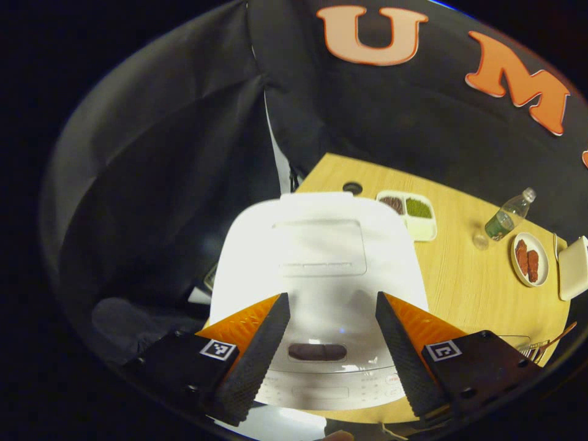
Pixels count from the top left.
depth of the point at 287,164 107.2 cm
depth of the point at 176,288 69.7 cm
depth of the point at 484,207 40.3 cm
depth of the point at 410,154 55.5 cm
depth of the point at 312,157 92.0 cm
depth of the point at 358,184 54.7 cm
